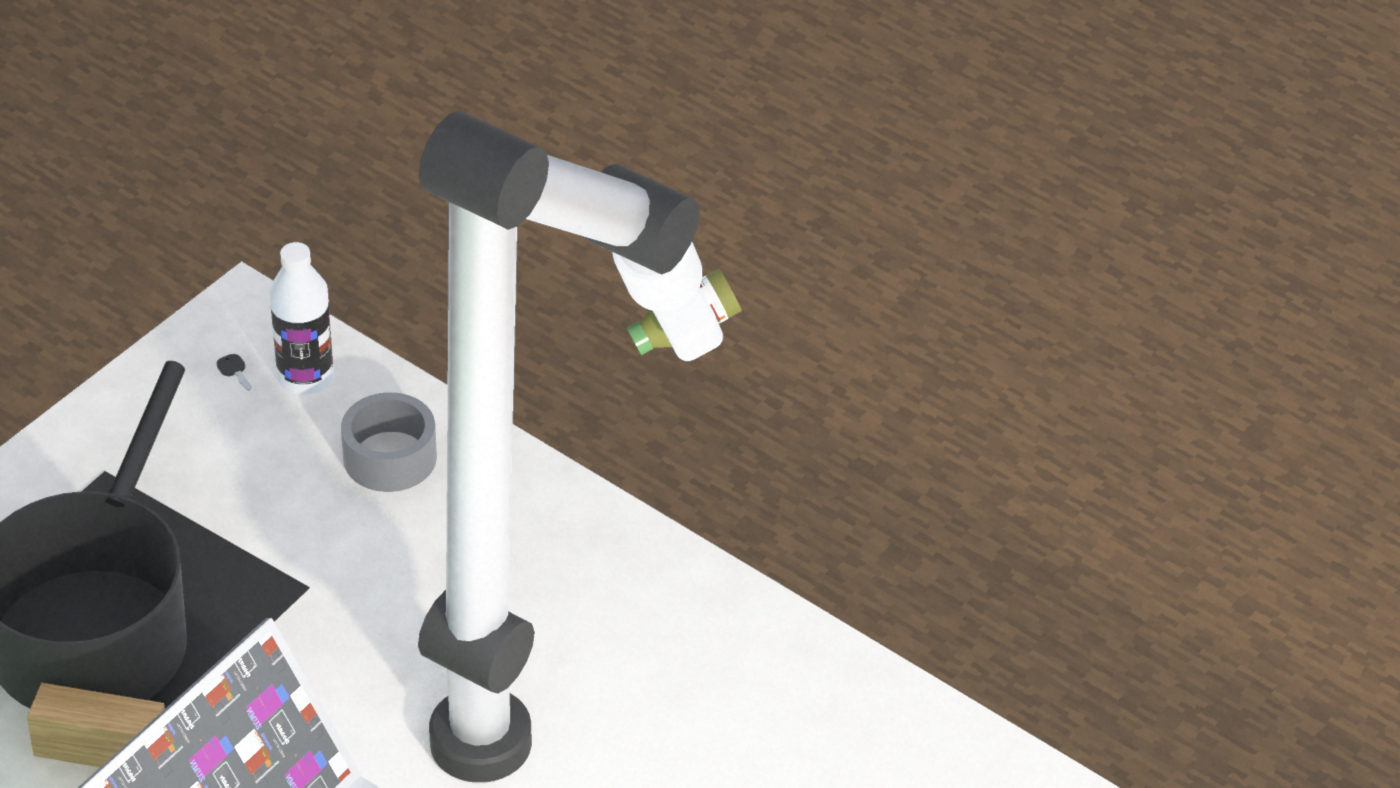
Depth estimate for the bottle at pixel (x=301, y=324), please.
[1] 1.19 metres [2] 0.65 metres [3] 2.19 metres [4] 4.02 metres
[4] 4.02 metres
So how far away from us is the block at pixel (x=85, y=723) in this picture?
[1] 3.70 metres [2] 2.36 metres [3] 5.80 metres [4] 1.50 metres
[1] 3.70 metres
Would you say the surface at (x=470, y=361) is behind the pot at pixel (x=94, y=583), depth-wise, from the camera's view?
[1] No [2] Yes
[1] No
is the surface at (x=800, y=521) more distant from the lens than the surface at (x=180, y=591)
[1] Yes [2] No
[1] Yes
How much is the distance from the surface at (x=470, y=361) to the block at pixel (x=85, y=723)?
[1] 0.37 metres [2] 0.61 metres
[2] 0.61 metres
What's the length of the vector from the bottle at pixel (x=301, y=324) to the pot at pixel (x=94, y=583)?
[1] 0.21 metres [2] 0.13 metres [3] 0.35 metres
[3] 0.35 metres
